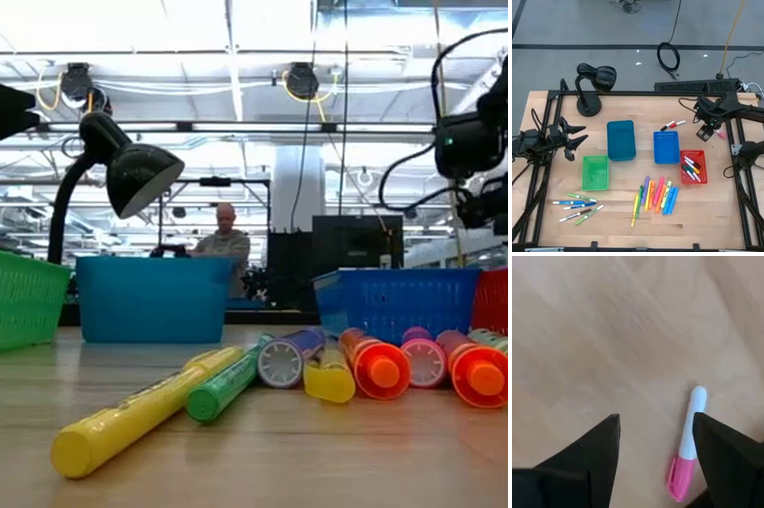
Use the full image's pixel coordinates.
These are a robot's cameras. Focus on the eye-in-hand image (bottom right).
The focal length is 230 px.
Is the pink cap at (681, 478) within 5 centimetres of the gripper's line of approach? No
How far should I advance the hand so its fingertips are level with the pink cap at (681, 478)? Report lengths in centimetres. 4.0 centimetres
